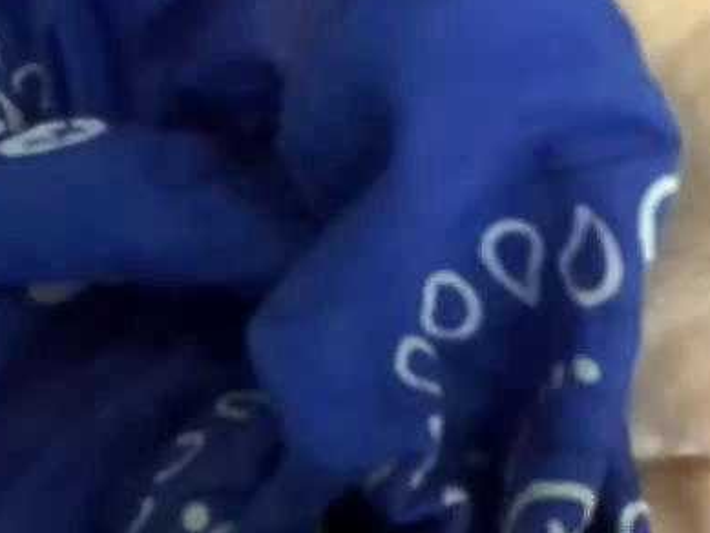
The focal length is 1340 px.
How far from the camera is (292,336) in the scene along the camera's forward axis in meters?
0.14

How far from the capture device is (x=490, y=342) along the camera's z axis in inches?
5.61

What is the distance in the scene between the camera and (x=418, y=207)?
139 mm

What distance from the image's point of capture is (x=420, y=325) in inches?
5.49

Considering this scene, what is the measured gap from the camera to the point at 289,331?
0.450ft

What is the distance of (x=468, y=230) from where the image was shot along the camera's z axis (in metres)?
0.14

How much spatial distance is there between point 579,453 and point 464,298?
0.065 feet

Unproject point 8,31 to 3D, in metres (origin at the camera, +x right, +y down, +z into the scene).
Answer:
(-0.049, -0.033, 0.189)

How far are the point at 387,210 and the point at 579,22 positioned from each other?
28mm

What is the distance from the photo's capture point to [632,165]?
0.464 ft

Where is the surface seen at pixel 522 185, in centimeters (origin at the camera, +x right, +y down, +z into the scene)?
(1.7, -0.8, 14.2)

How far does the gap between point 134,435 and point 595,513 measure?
5.2cm

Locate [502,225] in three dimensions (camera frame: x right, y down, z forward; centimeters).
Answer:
(1.5, -0.4, 14.2)

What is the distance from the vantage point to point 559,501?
13.8 centimetres

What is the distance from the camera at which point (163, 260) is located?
0.509 feet
